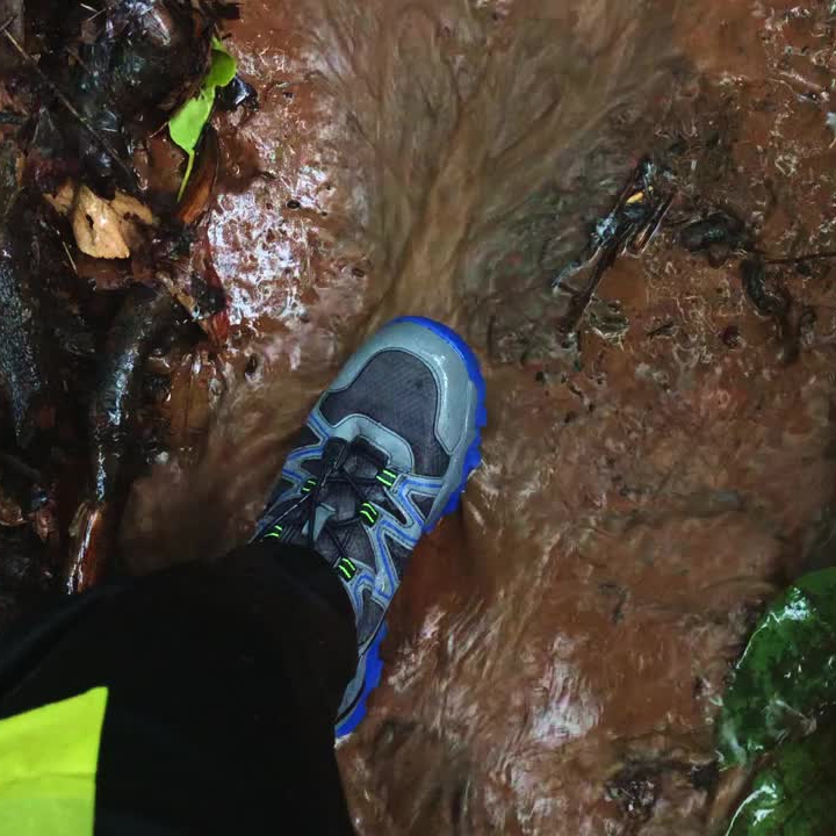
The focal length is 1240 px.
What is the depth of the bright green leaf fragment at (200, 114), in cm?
79.8
